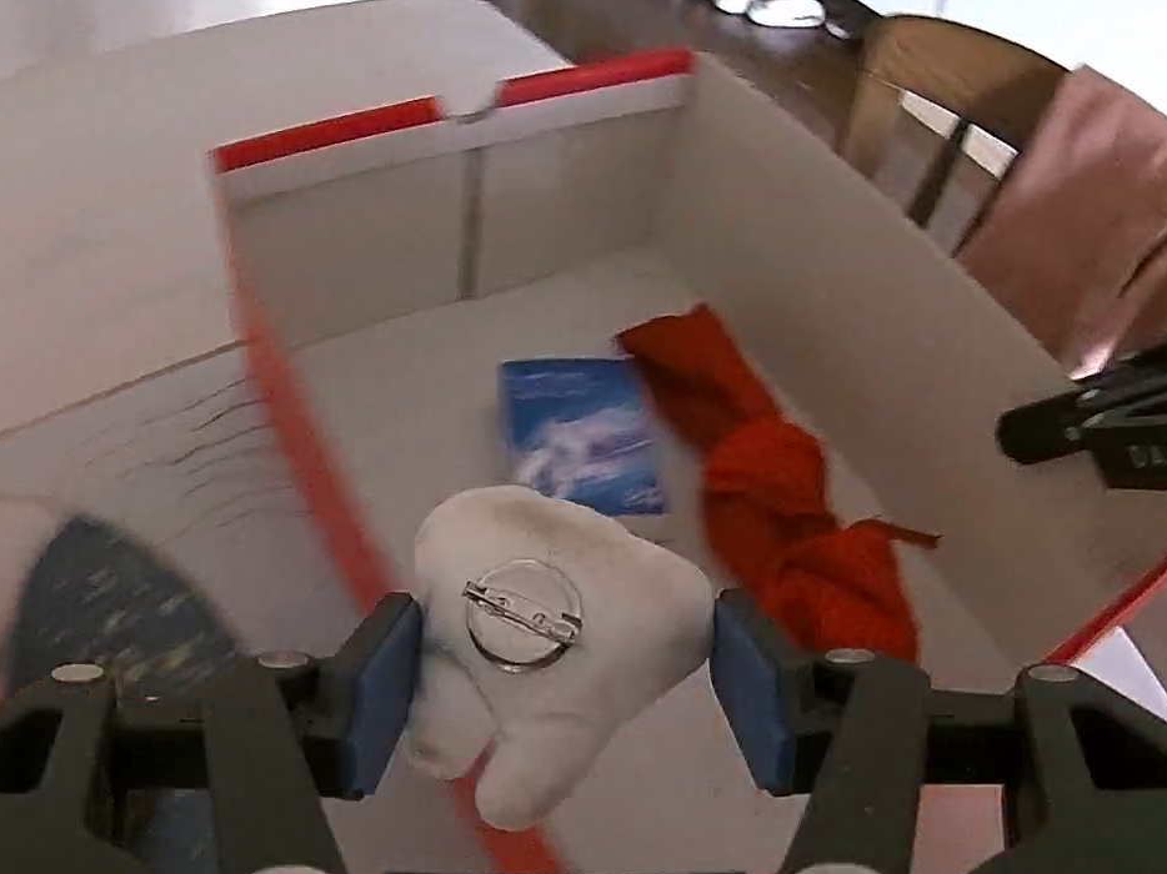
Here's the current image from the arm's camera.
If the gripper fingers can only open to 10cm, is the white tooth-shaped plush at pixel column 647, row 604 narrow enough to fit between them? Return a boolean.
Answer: True
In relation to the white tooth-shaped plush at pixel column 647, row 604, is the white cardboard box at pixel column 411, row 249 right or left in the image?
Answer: Left
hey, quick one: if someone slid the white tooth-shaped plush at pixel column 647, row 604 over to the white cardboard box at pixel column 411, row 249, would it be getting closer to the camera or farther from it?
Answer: Farther
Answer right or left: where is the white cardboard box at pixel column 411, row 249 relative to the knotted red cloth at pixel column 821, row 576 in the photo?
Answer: Left
